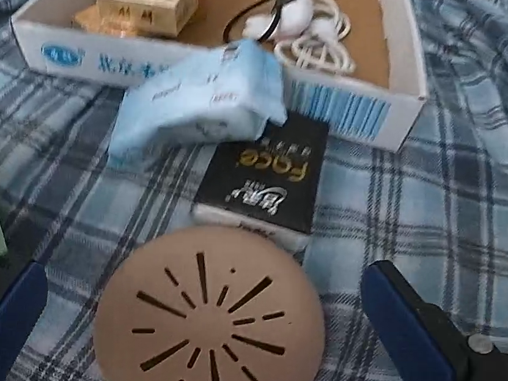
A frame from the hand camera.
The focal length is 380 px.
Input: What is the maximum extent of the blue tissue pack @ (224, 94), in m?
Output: 0.076 m
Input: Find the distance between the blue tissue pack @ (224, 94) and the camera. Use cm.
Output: 14.0 cm
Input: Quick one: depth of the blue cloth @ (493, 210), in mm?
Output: 156 mm
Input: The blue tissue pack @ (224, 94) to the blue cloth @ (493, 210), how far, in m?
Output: 0.158 m
